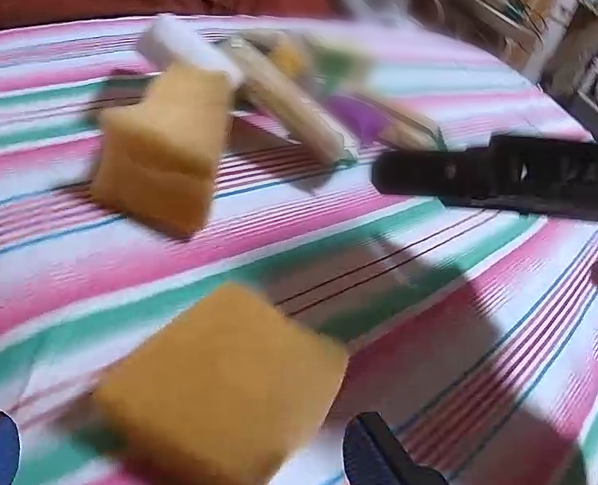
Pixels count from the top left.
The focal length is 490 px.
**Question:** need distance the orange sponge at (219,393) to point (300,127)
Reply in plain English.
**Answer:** The distance separating the orange sponge at (219,393) and point (300,127) is roughly 180 millimetres.

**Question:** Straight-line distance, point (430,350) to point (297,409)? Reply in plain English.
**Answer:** The real-world distance between point (430,350) and point (297,409) is approximately 110 millimetres.

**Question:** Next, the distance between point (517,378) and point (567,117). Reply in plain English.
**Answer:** The estimated distance from point (567,117) to point (517,378) is 661 millimetres.

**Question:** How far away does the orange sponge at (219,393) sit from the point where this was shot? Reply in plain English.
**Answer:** Looking through the camera, the orange sponge at (219,393) is about 141 millimetres away.

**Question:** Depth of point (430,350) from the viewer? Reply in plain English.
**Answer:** From where the picture was taken, point (430,350) is about 235 millimetres away.

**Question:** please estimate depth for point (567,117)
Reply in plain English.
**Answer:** Looking through the camera, point (567,117) is about 730 millimetres away.

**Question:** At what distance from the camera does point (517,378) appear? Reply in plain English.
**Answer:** The depth at point (517,378) is 243 millimetres.

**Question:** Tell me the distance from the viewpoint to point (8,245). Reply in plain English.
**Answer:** Measured from the camera, point (8,245) is 190 millimetres away.

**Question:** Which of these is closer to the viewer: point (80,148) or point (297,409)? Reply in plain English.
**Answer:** In this photo, of point (80,148) and point (297,409), the one closer to the camera is point (297,409).

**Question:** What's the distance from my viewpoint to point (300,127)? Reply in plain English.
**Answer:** The estimated depth of point (300,127) from the camera is 280 millimetres.

